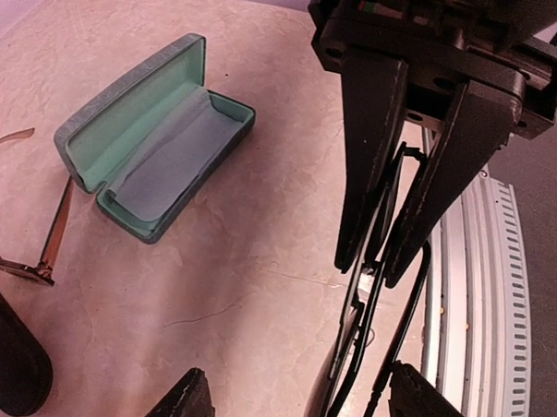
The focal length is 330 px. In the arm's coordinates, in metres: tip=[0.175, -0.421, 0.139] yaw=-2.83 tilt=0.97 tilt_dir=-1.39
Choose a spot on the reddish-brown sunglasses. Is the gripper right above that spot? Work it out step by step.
Reddish-brown sunglasses: pixel (51, 240)
Spot straight below the gripper: (267, 386)
Error right in the image ~ -0.165 m
Error up in the image ~ 0.084 m
Image right, in the arm's axes = (cos(yaw), sin(yaw)) = (cos(-2.83), sin(-2.83)) = (-0.952, -0.307)
Image up, in the arm's axes = (-sin(yaw), cos(yaw)) = (0.307, -0.952)
Move = error right * image right + error up * image up = -0.165 * (-0.952, -0.307) + 0.084 * (0.307, -0.952) = (0.183, -0.029) m
Goal = tip + move = (0.175, -0.421) + (0.183, -0.029) = (0.358, -0.450) m
Distance to move = sqrt(0.183**2 + (-0.029)**2) = 0.185 m
Lined up (within 0.02 m)? 0.185 >= 0.02, so no
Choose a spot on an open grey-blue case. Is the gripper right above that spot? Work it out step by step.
Open grey-blue case: pixel (152, 138)
Spot straight below the gripper: (267, 386)
Error right in the image ~ -0.105 m
Error up in the image ~ 0.186 m
Image right, in the arm's axes = (cos(yaw), sin(yaw)) = (cos(-2.83), sin(-2.83)) = (-0.952, -0.307)
Image up, in the arm's axes = (-sin(yaw), cos(yaw)) = (0.307, -0.952)
Move = error right * image right + error up * image up = -0.105 * (-0.952, -0.307) + 0.186 * (0.307, -0.952) = (0.157, -0.145) m
Goal = tip + move = (0.175, -0.421) + (0.157, -0.145) = (0.332, -0.566) m
Distance to move = sqrt(0.157**2 + (-0.145)**2) = 0.214 m
Lined up (within 0.02 m)? 0.214 >= 0.02, so no
